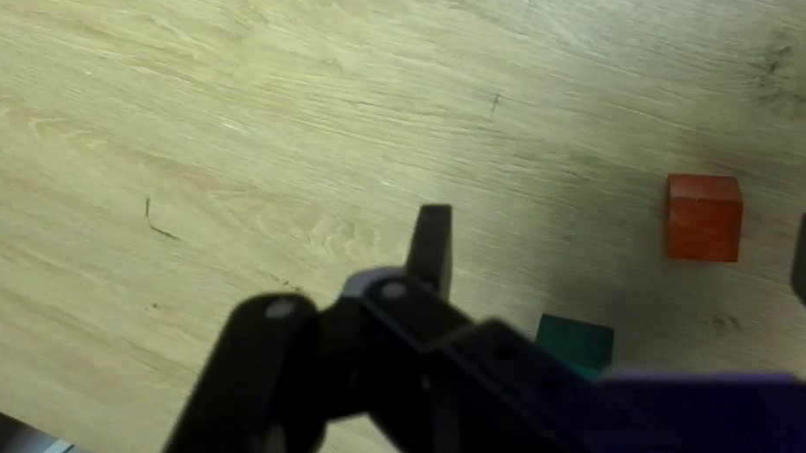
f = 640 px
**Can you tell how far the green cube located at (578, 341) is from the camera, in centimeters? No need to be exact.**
Somewhere near 41 centimeters.

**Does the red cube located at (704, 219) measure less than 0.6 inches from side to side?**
no

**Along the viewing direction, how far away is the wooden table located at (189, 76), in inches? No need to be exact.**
The camera is 18 inches from the wooden table located at (189, 76).

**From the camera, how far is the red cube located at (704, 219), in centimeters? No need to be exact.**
About 35 centimeters.

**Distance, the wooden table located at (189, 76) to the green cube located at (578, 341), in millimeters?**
Roughly 320 millimeters in a straight line.

